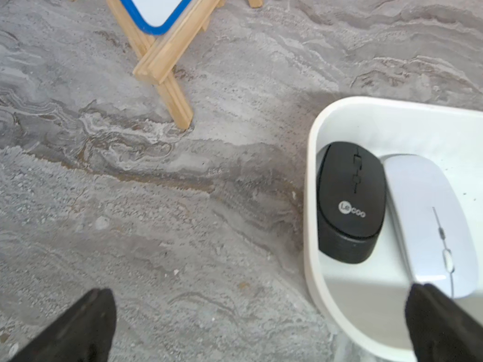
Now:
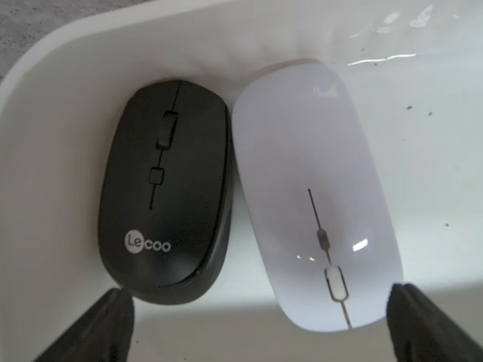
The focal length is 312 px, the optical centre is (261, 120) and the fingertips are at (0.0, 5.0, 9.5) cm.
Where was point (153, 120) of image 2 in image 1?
[349, 156]
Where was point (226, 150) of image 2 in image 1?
[385, 183]
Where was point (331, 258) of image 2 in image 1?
[446, 244]
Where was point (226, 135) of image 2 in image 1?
[383, 176]
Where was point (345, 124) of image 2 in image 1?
[443, 186]
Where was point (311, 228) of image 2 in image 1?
[434, 226]
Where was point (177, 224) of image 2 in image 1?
[368, 205]
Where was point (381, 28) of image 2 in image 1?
[457, 150]
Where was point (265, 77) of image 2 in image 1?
[397, 156]
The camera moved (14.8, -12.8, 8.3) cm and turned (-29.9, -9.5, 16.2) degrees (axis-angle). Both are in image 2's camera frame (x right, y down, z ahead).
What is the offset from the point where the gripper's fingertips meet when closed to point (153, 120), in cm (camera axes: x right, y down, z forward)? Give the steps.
In image 1: (349, 156)
Lens distortion: small
Without the rotation = (349, 156) rotated by (29.9, 9.5, -16.2) degrees = (404, -57)
Disparity in x = 404 - 153 = 251 px
Pixels from centre = 404 - 261 = 143 px
Depth = (focal length × move right - pixels from centre × move ahead) / disparity = (312 × 14.8 - 143 × 8.3) / 251 = (4617.6 - 1186.9) / 251 = 3430.7 / 251 = 13.7 cm
Right of the camera = (x - centre x) × depth / focal length = (153 - 261) × 13.7 / 312 = -4.7 cm
Down from the camera = (y - centre y) × depth / focal length = (120 - 120) × 13.7 / 312 = 0.0 cm
From the fingertips = (right, down, depth) - fingertips = (-4.7, 0.0, 13.7) - (0.0, 5.0, 9.5) = (-4.7, -5.0, 4.2) cm
Between the fingers? no
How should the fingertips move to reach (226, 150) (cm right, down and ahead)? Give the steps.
In image 1: (385, 183)
Lens distortion: small
Without the rotation = (385, 183) rotated by (29.9, 9.5, -16.2) degrees = (451, -37)
Disparity in x = 451 - 226 = 225 px
Pixels from centre = 451 - 261 = 190 px
Depth = (focal length × move right - pixels from centre × move ahead) / disparity = (312 × 14.8 - 190 × 8.3) / 225 = (4617.6 - 1577) / 225 = 3040.6 / 225 = 13.5 cm
Right of the camera = (x - centre x) × depth / focal length = (226 - 261) × 13.5 / 312 = -1.5 cm
Down from the camera = (y - centre y) × depth / focal length = (150 - 120) × 13.5 / 312 = 1.3 cm
From the fingertips = (right, down, depth) - fingertips = (-1.5, 1.3, 13.5) - (0.0, 5.0, 9.5) = (-1.5, -3.7, 4.0) cm
Between the fingers? no
